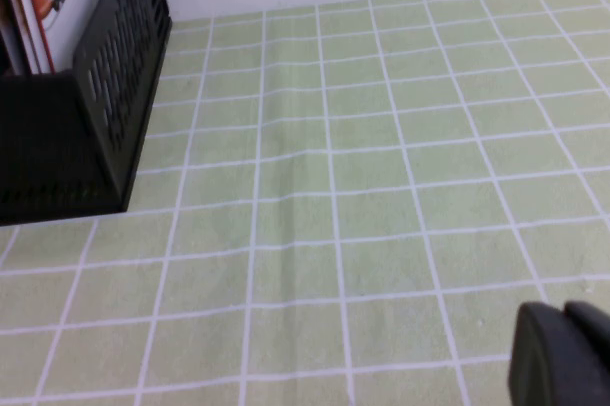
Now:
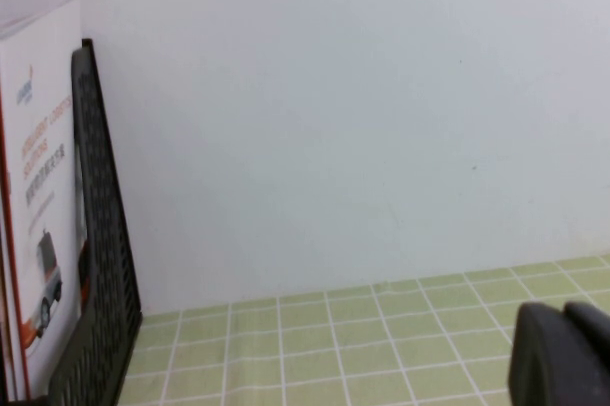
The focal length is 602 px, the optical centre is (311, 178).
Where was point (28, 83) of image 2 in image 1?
out of view
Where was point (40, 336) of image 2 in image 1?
[57, 9]
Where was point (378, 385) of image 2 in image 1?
[425, 89]
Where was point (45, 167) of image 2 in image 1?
out of view
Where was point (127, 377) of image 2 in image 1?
[161, 78]
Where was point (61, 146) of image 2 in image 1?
out of view
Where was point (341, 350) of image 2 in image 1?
[386, 56]
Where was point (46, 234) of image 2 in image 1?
out of view
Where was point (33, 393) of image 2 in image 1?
[57, 66]
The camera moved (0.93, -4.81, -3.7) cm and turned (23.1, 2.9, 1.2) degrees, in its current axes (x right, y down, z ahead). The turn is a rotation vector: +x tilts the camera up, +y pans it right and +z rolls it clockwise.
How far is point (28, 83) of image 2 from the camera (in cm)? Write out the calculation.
Same point in image 1: out of view, so can't triangulate
Depth ~ 34.5 cm
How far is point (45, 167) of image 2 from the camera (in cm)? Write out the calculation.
Same point in image 1: out of view, so can't triangulate
Depth ~ 37.3 cm
